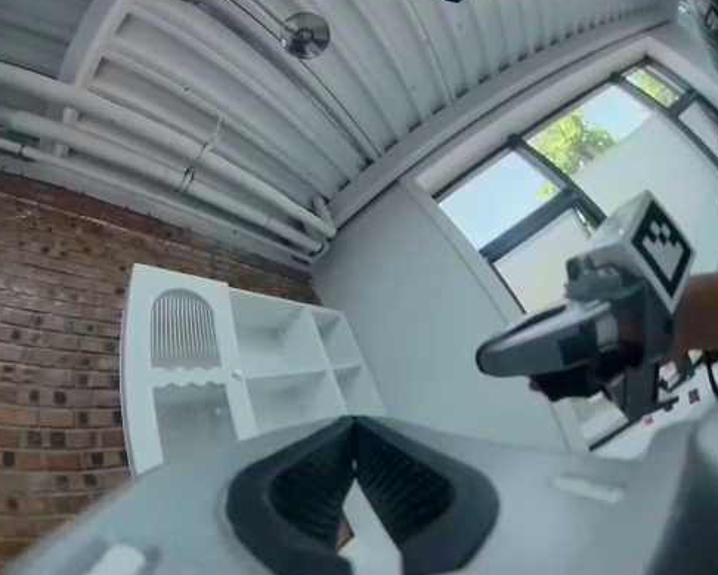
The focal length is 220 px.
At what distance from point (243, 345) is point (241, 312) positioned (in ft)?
0.513

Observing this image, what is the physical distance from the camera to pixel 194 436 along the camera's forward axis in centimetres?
46.6

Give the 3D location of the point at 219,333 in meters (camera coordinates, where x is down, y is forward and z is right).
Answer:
(0.126, 0.554, -0.396)

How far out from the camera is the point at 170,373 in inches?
15.09

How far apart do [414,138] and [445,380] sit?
1.641 m

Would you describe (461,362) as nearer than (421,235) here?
Yes

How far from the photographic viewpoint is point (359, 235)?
5.491 feet

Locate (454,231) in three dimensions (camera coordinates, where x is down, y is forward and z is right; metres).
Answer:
(-0.352, 1.329, 0.590)

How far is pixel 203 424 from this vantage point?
0.504m

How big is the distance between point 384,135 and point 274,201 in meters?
0.979

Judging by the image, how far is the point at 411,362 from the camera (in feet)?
4.168

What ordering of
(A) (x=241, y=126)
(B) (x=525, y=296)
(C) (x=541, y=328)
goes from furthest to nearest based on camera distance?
(B) (x=525, y=296)
(A) (x=241, y=126)
(C) (x=541, y=328)

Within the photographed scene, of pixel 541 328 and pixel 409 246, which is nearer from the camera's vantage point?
pixel 541 328

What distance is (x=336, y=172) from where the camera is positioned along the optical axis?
5.148 feet

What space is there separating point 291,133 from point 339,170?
45.6cm

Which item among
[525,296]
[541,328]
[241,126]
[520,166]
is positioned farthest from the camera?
[520,166]

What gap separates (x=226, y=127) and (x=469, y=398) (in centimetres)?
200.6

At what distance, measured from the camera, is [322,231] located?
1.444 m

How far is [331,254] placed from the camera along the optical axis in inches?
69.65

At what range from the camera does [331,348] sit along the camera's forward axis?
3.855ft

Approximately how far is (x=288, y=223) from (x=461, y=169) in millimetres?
1415

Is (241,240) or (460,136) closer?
(241,240)

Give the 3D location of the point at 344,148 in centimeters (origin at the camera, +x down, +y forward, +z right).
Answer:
(-97.9, 144.7, -8.7)
